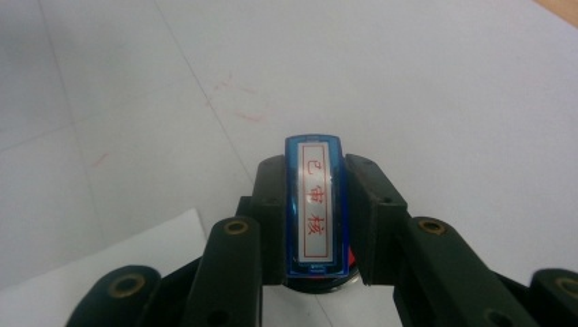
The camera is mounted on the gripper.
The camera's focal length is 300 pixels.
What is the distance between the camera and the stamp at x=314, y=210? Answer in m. The depth is 0.088 m.
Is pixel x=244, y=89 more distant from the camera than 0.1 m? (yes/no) Yes.
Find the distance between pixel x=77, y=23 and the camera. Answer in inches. It's roughly 10.1 in from the lens.
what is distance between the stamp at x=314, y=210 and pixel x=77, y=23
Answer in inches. The distance is about 11.4 in.
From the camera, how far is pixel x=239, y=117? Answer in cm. I'd say 20.9 cm.
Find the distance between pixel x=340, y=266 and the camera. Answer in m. Pixel x=340, y=266 sits about 0.085 m away.
